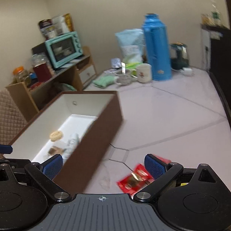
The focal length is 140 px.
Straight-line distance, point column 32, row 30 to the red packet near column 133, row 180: 163.3 cm.
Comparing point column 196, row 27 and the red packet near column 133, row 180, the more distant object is point column 196, row 27.
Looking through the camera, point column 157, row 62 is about 64.5 cm away.
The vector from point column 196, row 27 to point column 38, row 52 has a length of 146.8 cm.
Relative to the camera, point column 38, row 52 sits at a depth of 110.2 cm.
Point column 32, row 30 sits 110.9 cm from the camera.
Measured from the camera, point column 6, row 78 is 94.1 cm away.
